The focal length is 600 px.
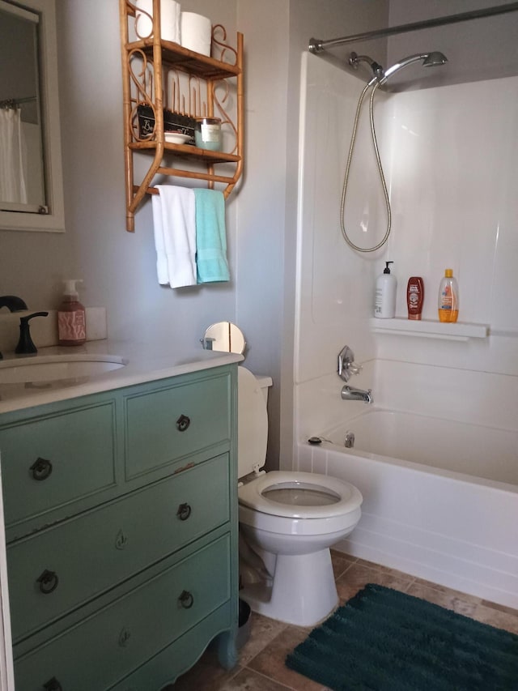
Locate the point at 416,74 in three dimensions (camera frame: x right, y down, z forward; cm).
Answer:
(79, -136, 299)

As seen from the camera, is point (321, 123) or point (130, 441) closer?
point (130, 441)

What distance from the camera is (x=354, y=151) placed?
274 centimetres

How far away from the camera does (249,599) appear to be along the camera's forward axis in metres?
2.14

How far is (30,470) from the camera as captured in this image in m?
1.16

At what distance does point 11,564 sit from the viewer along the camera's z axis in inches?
45.2

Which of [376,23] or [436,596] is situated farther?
[376,23]

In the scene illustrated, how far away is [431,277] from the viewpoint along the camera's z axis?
3037mm

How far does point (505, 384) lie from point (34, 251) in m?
2.17

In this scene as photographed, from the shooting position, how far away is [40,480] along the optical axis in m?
1.18

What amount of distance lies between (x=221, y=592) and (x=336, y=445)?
98 cm

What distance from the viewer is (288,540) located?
1958 millimetres

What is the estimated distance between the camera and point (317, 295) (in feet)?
8.54

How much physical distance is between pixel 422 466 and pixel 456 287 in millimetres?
1002

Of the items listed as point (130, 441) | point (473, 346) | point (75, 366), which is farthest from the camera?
point (473, 346)

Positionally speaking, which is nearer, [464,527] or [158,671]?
[158,671]

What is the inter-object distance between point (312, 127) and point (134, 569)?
5.97ft

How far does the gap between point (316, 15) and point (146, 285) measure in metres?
1.31

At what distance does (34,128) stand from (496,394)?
2287 millimetres

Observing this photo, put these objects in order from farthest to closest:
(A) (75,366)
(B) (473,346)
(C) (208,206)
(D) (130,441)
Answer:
1. (B) (473,346)
2. (C) (208,206)
3. (A) (75,366)
4. (D) (130,441)

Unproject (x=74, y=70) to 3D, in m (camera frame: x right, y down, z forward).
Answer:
(-0.56, -0.83, 1.81)

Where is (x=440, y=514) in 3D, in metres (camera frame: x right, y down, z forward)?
(0.69, 0.65, 2.28)

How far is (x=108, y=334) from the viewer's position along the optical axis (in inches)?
78.8
